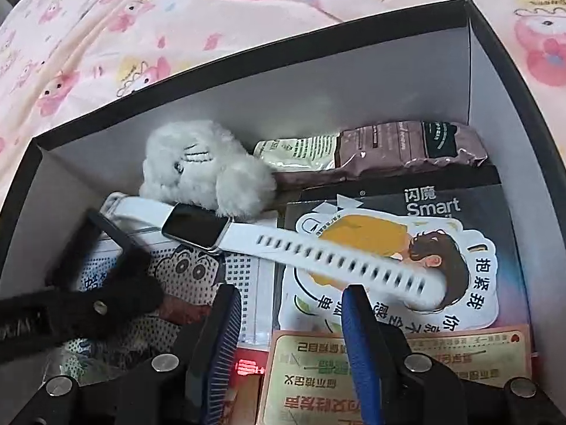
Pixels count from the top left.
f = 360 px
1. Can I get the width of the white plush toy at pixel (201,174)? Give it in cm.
around 4.4 centimetres
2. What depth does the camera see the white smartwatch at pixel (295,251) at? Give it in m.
around 0.162 metres
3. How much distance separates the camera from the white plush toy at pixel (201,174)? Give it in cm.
around 17.8 centimetres
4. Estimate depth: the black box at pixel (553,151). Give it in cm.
around 8.7 centimetres
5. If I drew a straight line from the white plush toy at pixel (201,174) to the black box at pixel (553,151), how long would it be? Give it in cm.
around 15.3 centimetres
